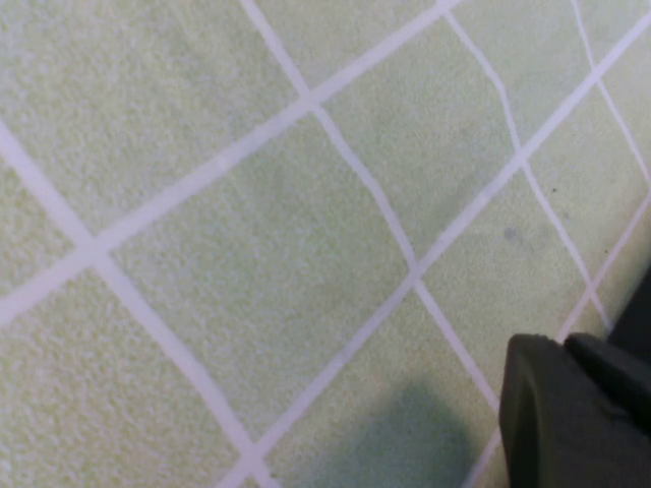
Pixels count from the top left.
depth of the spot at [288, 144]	106 millimeters
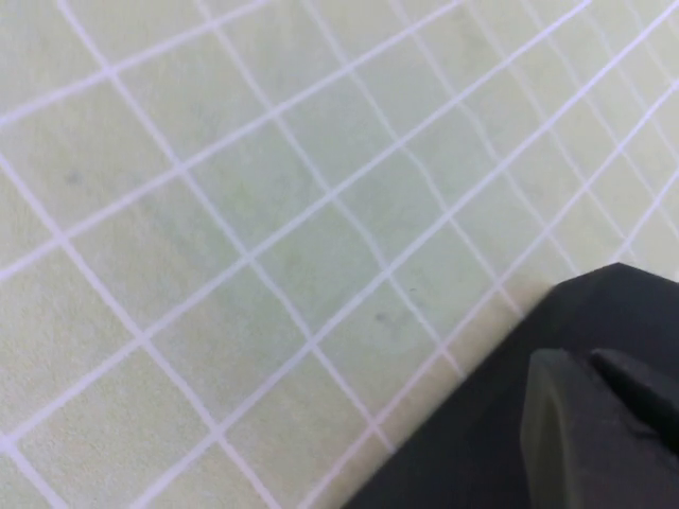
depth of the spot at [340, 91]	273 millimeters
